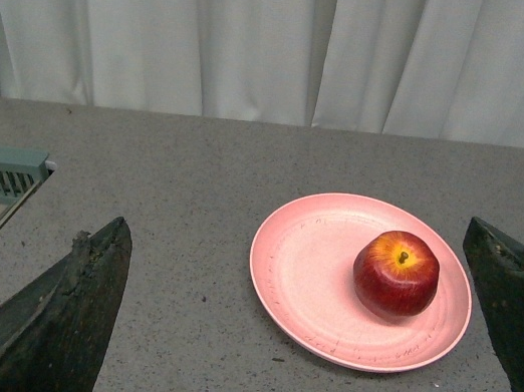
Is the apple narrow enough for the jaws at an opening of 16 cm? Return a boolean.
=> True
Moving the plate at 307,246 toward the apple: is that a move to the left or to the right in this view?
=> right
